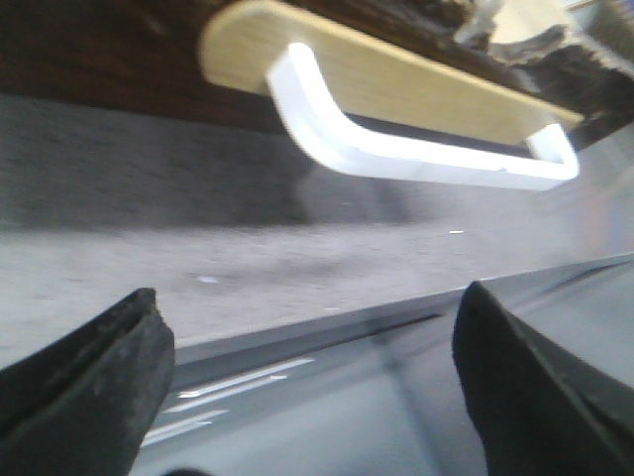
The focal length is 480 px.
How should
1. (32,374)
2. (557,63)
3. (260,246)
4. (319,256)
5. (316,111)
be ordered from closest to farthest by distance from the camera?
(32,374) < (316,111) < (557,63) < (260,246) < (319,256)

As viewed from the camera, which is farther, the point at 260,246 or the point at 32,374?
the point at 260,246

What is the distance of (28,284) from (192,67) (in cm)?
13.4

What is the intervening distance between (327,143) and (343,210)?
0.228 m

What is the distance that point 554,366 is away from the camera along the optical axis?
0.079 meters

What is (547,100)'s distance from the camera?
19.7 cm

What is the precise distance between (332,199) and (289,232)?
2.11 inches

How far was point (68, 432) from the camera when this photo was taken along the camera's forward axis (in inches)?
2.84

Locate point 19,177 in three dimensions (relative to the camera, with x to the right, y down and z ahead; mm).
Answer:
(-134, -18, 220)

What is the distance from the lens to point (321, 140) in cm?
11.7

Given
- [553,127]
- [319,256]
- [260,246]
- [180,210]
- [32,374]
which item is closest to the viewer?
[32,374]

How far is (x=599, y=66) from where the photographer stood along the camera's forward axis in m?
0.183

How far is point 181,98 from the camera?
0.432 feet

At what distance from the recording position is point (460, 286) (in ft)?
1.248

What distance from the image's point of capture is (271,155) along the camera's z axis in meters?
0.329

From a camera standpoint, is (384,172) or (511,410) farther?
(384,172)

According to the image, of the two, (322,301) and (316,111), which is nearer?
(316,111)

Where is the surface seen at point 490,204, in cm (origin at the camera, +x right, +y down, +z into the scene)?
(16.7, -1.1, 47.2)

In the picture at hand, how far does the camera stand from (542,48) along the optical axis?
0.167 metres

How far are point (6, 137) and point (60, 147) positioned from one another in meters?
0.023

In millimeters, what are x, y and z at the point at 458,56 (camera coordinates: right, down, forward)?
(42, -48, 148)

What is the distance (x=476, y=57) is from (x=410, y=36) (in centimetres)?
3.1
